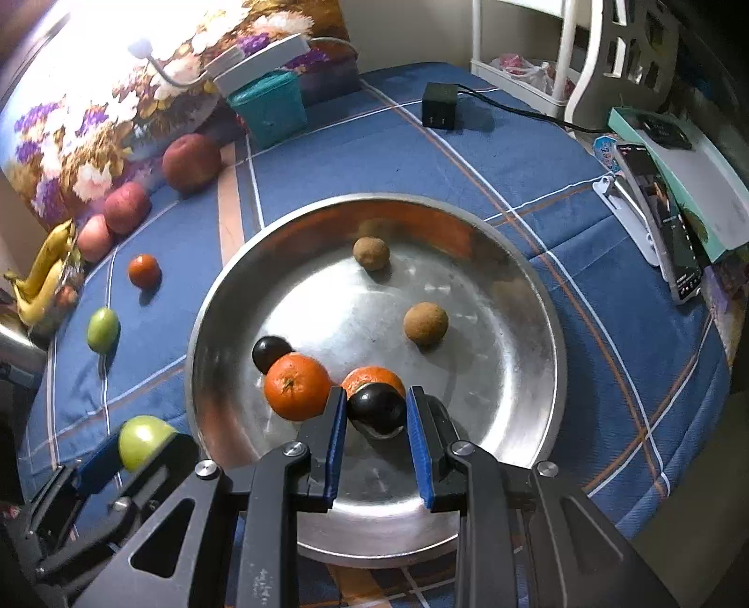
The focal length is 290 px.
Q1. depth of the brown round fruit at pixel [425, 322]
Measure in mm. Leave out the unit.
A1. 161

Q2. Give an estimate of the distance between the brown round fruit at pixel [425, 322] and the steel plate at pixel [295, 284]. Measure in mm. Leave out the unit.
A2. 101

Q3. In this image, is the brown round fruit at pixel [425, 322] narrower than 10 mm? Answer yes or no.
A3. No

